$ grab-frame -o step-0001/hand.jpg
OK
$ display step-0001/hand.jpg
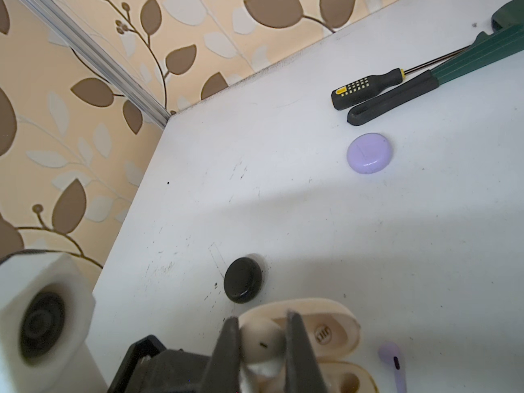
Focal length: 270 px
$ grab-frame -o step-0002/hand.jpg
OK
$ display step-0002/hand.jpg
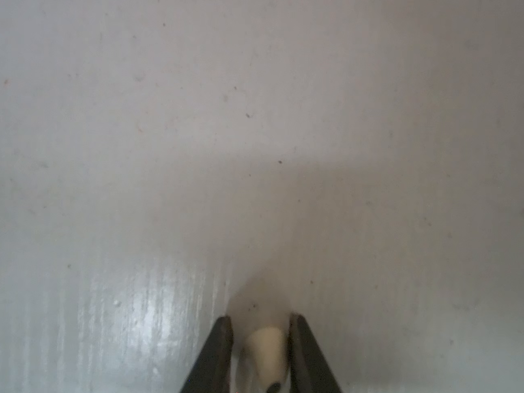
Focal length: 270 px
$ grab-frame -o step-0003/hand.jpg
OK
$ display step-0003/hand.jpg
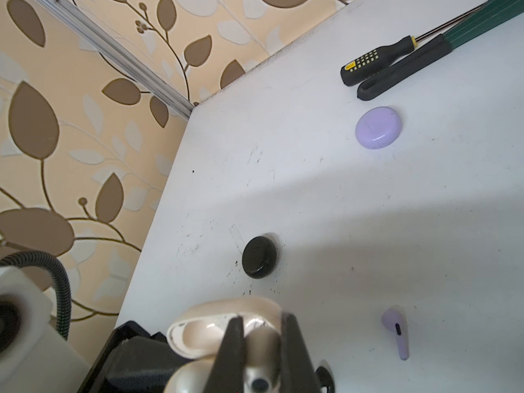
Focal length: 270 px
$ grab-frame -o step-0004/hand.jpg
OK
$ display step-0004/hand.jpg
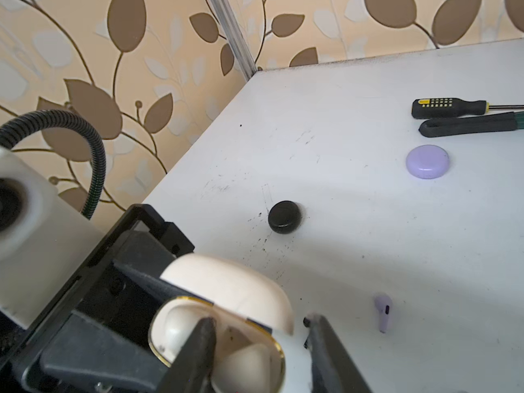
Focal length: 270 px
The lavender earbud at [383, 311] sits 28.3 centimeters from the camera.
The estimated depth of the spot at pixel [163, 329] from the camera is 10.6 centimeters.
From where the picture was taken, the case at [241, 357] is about 9.6 centimeters away.
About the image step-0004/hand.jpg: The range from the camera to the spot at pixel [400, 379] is 25.3 centimeters.
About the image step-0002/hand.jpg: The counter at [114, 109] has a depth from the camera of 8.9 centimeters.
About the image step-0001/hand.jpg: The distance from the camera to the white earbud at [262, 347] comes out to 9.1 centimeters.
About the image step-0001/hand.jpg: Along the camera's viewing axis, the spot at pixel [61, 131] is 58.0 centimeters out.
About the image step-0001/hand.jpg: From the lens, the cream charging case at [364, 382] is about 9.9 centimeters away.
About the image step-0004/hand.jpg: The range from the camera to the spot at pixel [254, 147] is 56.7 centimeters.
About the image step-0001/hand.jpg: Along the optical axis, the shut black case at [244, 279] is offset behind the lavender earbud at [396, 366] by 10.3 centimeters.
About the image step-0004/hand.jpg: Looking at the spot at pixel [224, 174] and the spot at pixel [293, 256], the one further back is the spot at pixel [224, 174].
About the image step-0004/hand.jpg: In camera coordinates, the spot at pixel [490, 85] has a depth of 41.3 centimeters.
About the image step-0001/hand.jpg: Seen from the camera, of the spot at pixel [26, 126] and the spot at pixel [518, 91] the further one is the spot at pixel [26, 126].
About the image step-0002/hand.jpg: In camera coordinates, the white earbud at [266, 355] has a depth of 10.2 centimeters.
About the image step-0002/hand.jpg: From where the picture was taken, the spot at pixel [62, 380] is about 10.0 centimeters away.
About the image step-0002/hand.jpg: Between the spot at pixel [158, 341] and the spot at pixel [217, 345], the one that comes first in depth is the spot at pixel [217, 345].
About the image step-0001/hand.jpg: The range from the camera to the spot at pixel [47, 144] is 55.4 centimeters.
